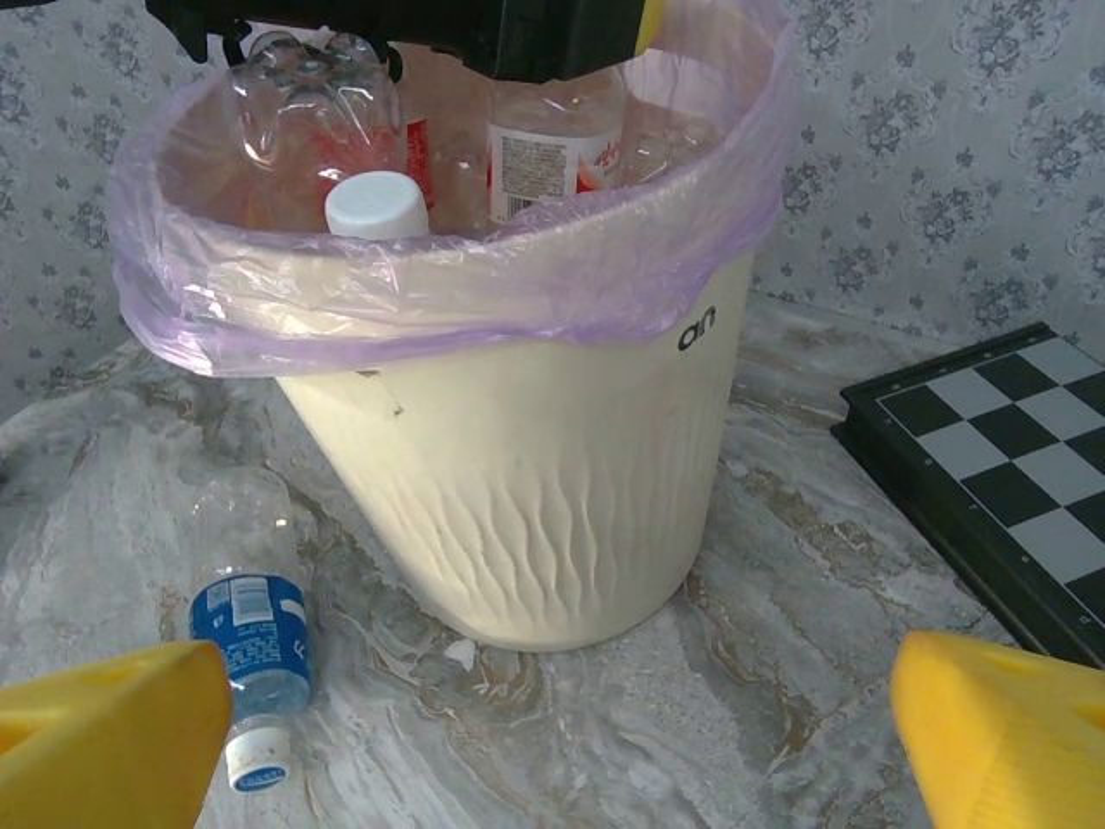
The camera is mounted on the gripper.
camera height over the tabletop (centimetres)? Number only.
40
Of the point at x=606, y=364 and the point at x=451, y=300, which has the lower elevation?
point at x=606, y=364
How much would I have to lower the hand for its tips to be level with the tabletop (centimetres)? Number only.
30
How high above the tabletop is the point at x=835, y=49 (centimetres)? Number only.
21
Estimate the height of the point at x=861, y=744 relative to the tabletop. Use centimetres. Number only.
0
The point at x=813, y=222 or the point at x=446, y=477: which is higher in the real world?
point at x=446, y=477
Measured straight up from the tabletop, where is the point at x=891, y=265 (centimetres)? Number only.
4
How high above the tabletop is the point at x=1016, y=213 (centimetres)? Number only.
11
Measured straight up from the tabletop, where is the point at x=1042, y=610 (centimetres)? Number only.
4
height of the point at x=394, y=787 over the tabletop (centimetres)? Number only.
0
